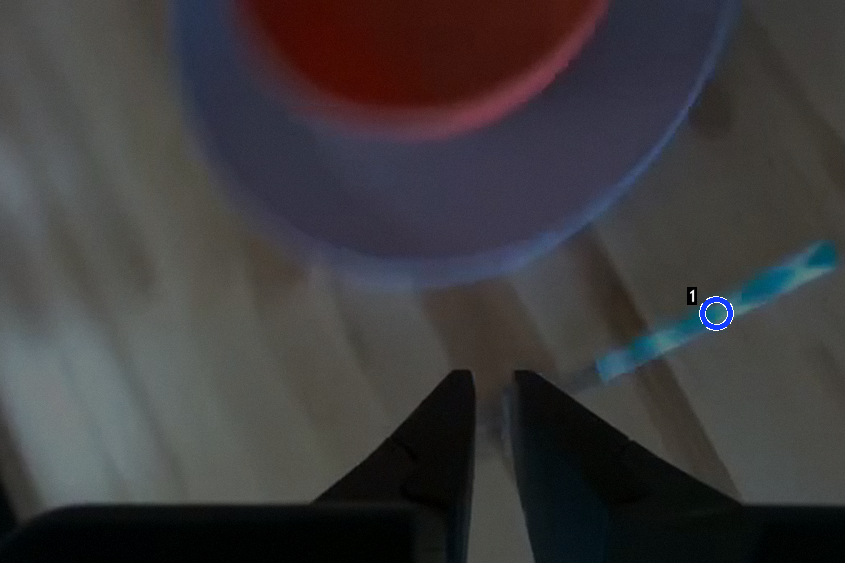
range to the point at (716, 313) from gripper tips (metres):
0.153
